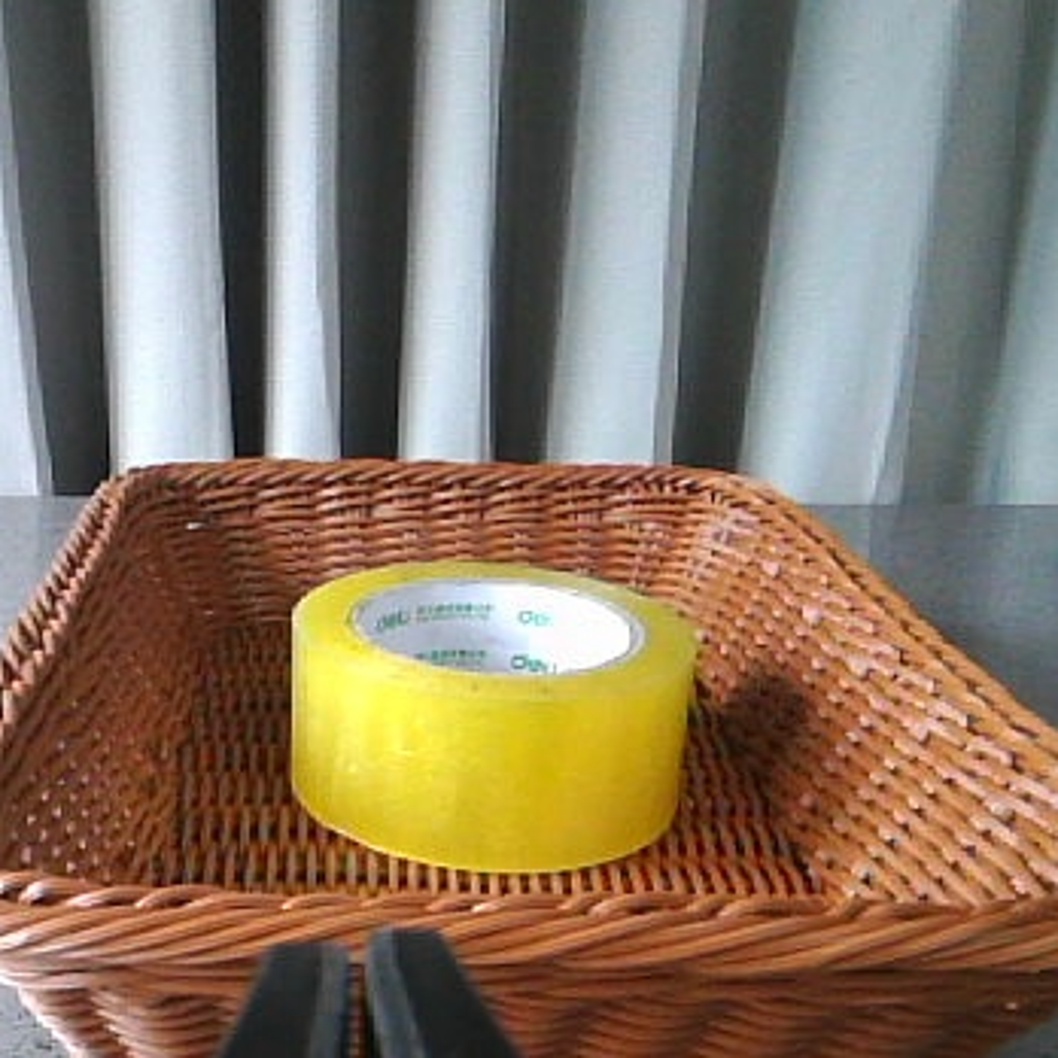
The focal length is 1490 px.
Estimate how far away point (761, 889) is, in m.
0.38
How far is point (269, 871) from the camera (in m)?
0.38
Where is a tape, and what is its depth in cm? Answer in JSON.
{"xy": [487, 706], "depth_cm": 35.8}
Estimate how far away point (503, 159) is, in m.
0.73
